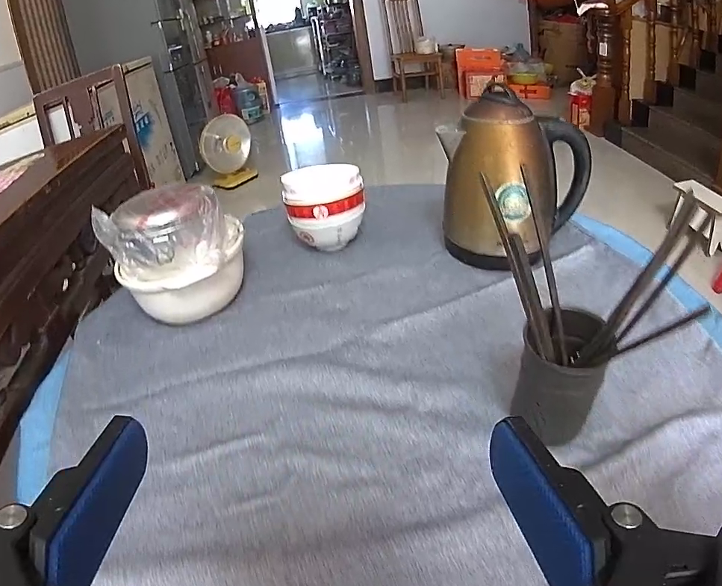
Q1. Roughly how far is the desk at (316, 455) from the brass kettle at (503, 179) in the actual scene? Answer in a sentence.
A1. Measured in 3D, the distance from the desk at (316, 455) to the brass kettle at (503, 179) is 0.377 m.

Q2. Roughly how far is the spot at (201, 404) from the spot at (658, 517) in the actual scene? Answer in a sentence.
A2. Measured in 3D, the distance from the spot at (201, 404) to the spot at (658, 517) is 0.449 m.

Q3. Roughly how far is the spot at (260, 141) from the spot at (624, 180) in the actual scene? Answer in a sentence.
A3. Measured in 3D, the distance from the spot at (260, 141) to the spot at (624, 180) is 2.612 m.

Q4. Roughly how far is the spot at (224, 28) from the spot at (617, 360) in the actual scene? Answer in a sentence.
A4. Measured in 3D, the distance from the spot at (224, 28) to the spot at (617, 360) is 4.536 m.

Q5. How much more remote from the camera is the spot at (201, 404) than the desk at (316, 455)? Answer in a sentence.
A5. How much farther the spot at (201, 404) is than the desk at (316, 455) from the camera: 0.058 m.

Q6. Is it the spot at (112, 119) or the brass kettle at (503, 179) that's closer to the camera? Answer in a sentence.
A6. Looking at the spot at (112, 119) and the brass kettle at (503, 179), the camera sits closer to the brass kettle at (503, 179).

Q7. Is it more than 1 m from the camera to the spot at (617, 360)? Return a boolean.
A7. False

Q8. Which one is less deep in the scene, the spot at (658, 517) or the spot at (224, 28)? Answer in a sentence.
A8. Of the spot at (658, 517) and the spot at (224, 28), the lower depth value goes to the spot at (658, 517).

